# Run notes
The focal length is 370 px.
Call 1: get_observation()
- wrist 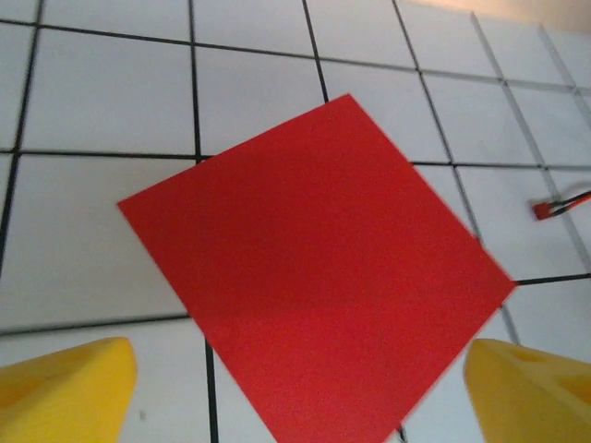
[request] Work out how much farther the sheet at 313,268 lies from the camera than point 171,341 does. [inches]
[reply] 1.5 inches
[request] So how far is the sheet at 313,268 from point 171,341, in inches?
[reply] 3.6 inches
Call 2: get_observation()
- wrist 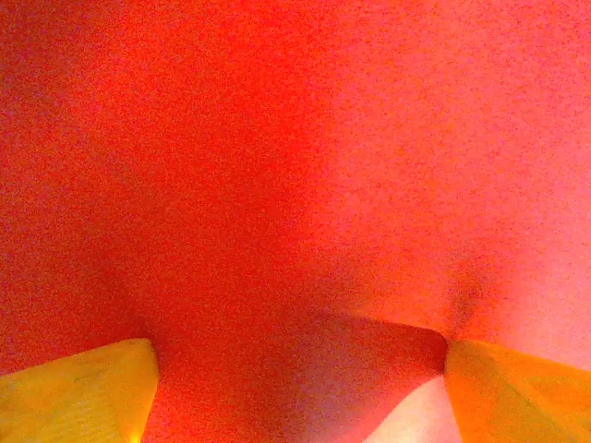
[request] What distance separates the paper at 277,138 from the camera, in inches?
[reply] 2.9 inches
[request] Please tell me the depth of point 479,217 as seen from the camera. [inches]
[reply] 3.1 inches
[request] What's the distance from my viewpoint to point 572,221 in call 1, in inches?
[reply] 12.1 inches
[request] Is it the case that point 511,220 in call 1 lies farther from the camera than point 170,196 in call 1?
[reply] Yes
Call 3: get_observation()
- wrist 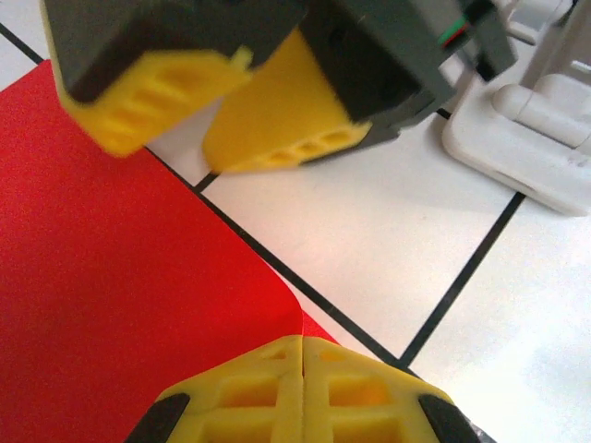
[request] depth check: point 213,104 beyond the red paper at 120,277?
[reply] Yes
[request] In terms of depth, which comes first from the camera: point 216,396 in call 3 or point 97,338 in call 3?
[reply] Point 216,396 in call 3
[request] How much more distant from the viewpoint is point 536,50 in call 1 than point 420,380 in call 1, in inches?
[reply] 7.5 inches
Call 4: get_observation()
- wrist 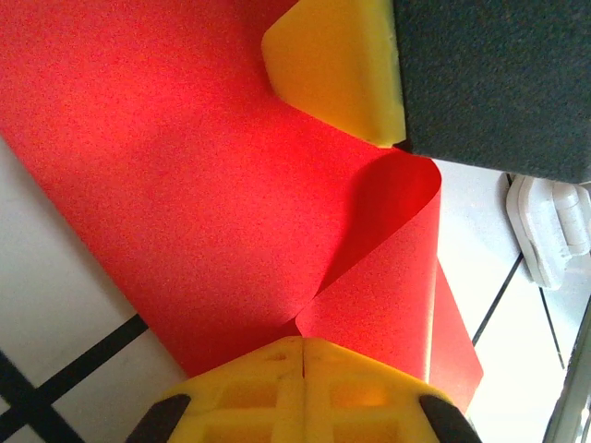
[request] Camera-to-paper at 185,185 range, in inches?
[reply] 3.2 inches
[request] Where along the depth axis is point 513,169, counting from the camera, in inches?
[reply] 2.6 inches
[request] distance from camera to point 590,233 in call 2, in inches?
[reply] 3.2 inches
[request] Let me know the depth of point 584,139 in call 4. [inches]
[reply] 2.4 inches
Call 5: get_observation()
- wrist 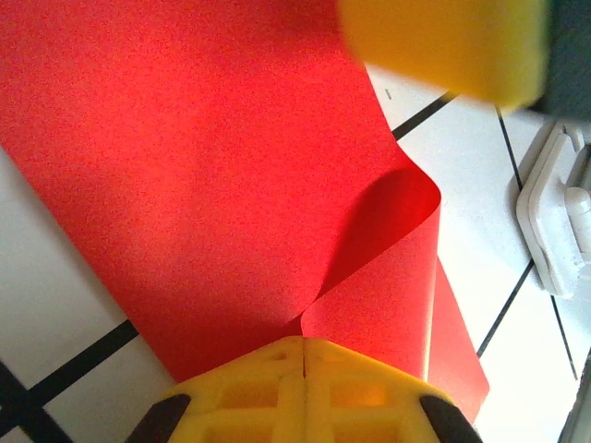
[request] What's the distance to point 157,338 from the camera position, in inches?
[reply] 3.0 inches
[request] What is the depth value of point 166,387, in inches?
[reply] 3.0 inches
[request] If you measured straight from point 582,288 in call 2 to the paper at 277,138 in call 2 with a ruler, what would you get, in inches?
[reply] 3.1 inches
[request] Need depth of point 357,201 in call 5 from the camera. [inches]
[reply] 4.3 inches
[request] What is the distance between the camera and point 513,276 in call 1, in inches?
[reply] 10.5 inches
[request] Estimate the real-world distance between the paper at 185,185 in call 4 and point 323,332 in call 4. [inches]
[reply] 2.1 inches
